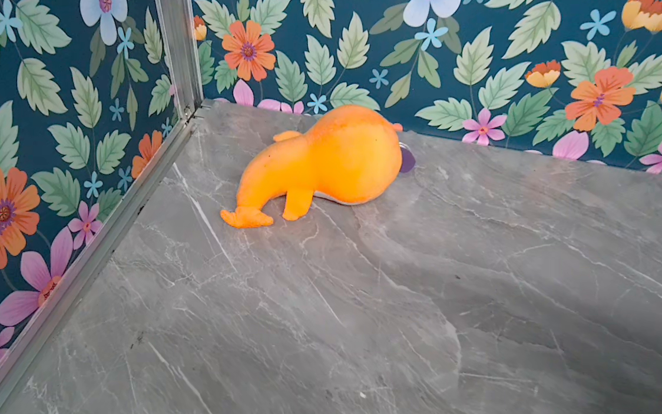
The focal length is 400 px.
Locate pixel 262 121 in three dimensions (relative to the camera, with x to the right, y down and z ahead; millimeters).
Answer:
(-111, -124, 624)

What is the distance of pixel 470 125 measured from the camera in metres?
0.624

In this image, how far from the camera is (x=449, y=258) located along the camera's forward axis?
0.463 metres

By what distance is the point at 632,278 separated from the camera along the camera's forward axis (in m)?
0.471

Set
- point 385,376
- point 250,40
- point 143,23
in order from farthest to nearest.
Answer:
point 250,40
point 143,23
point 385,376

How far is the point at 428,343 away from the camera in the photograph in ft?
1.273

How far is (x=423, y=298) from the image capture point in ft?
1.387

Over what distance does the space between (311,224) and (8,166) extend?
32.2 centimetres

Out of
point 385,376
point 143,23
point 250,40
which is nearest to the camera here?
point 385,376

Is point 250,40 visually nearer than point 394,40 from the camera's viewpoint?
No

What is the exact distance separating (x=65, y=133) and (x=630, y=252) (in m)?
0.656

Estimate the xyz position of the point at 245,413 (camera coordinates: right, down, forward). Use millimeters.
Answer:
(-74, 165, 322)

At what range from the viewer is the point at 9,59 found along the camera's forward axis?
34.8 cm

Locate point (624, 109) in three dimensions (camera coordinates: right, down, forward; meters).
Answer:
(0.371, -0.114, 0.578)

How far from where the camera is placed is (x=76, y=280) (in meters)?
0.413

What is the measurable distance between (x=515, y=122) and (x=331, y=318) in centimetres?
39.6

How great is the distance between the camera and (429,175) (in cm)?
56.0

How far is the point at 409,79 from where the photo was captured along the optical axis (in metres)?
0.603

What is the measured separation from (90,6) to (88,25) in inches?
0.78

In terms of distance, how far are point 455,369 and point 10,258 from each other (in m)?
0.452

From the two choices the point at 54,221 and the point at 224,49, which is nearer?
the point at 54,221

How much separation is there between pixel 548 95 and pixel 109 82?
0.578 metres

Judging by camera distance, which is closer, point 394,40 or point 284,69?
point 394,40
